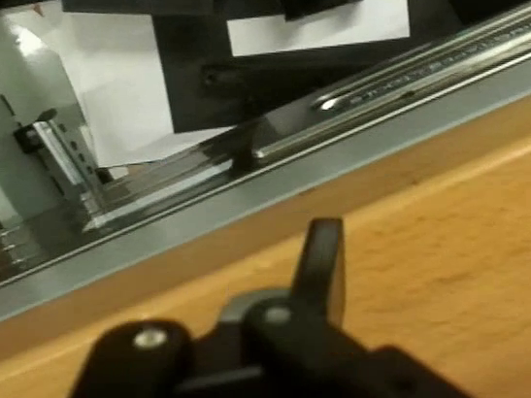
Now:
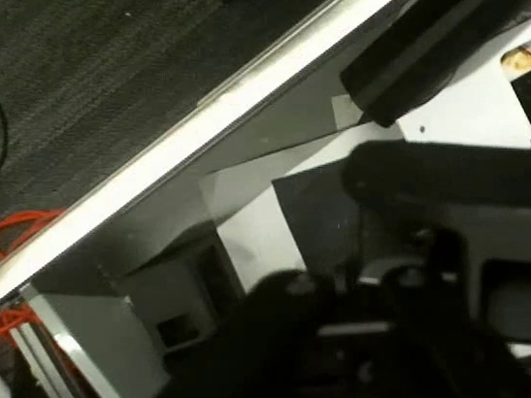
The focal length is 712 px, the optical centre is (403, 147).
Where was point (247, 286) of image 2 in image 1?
out of view
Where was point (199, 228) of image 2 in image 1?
out of view
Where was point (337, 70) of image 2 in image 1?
out of view
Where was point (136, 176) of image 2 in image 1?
out of view
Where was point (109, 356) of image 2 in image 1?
out of view
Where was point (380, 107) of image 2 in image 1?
out of view
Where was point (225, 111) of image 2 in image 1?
out of view
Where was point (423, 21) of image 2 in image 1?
out of view
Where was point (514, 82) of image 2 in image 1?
out of view
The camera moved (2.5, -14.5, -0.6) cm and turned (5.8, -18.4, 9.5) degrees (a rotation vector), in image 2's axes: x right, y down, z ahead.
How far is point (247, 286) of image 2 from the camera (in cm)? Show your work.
Match in image 1: out of view, so can't triangulate
Depth ≈ 44.0 cm
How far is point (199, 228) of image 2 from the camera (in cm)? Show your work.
Match in image 1: out of view, so can't triangulate
Depth ≈ 43.5 cm
